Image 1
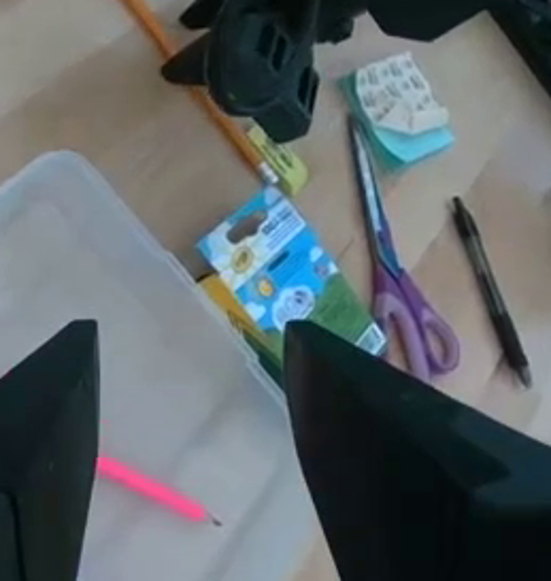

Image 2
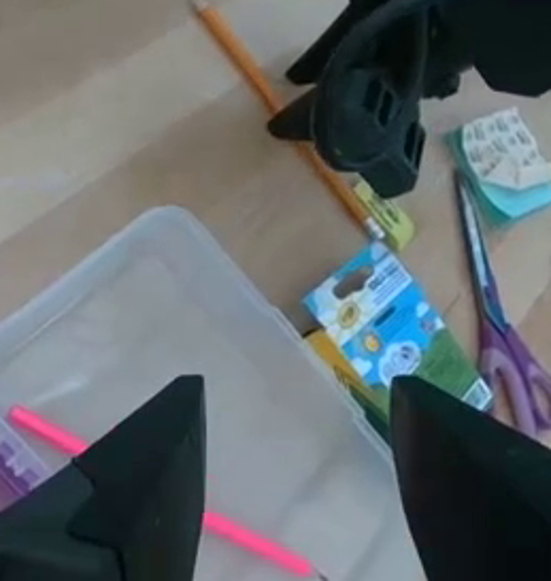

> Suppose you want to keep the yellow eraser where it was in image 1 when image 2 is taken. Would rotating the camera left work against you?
yes
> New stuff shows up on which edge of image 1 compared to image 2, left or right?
right
